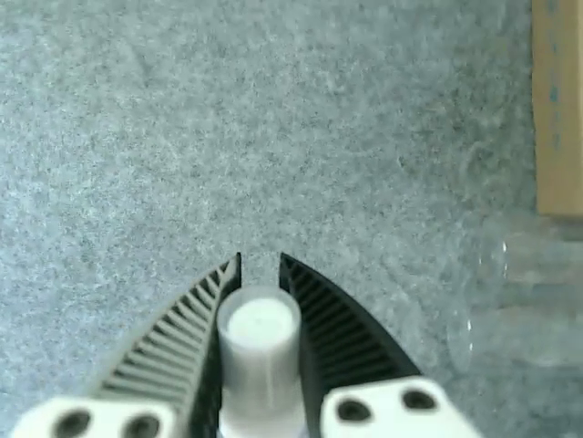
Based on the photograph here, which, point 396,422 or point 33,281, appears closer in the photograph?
point 396,422

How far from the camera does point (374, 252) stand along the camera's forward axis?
0.248 metres

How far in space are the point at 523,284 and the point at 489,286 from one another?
18 mm

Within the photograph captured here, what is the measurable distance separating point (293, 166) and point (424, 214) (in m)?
0.083

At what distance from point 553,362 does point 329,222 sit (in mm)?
151

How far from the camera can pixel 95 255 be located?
0.932 ft

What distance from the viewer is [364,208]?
24.7 cm

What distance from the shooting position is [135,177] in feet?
0.910

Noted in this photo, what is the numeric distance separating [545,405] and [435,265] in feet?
0.337

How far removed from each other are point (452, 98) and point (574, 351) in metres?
0.161

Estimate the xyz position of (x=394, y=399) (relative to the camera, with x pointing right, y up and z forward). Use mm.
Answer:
(19, -32, 75)

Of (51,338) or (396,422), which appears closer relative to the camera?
(396,422)

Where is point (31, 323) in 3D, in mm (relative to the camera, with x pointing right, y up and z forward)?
(-184, -72, 294)

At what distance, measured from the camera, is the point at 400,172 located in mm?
245

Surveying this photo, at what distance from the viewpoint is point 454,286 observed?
241 millimetres

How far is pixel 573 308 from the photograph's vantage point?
0.232 m

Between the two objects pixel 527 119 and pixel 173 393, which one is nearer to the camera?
pixel 173 393

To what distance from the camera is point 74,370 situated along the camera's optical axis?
0.289 metres

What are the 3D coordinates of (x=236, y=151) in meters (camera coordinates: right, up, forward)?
(-0.034, 0.045, 0.262)

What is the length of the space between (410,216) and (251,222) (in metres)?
0.097

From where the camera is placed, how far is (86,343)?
286mm
